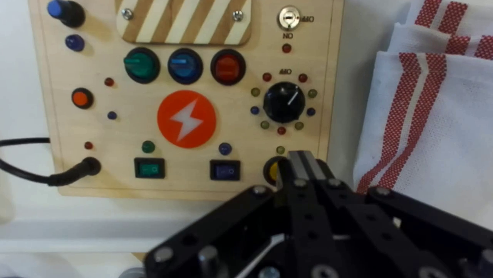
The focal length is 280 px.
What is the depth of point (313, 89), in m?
0.182
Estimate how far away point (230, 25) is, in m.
0.170
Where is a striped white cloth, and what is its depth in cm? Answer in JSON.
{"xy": [454, 135], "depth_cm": 16.1}
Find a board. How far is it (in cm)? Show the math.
Position in the image: (185, 166)
Opposite edges: (44, 100), (332, 100)
Size in the image = 332 − 44 = 288 px
Actual size ≈ 19.2 cm
Depth = focal length × actual size / size in the image = 280 × 19.2 / 288 = 18.7 cm
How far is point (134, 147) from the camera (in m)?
0.197
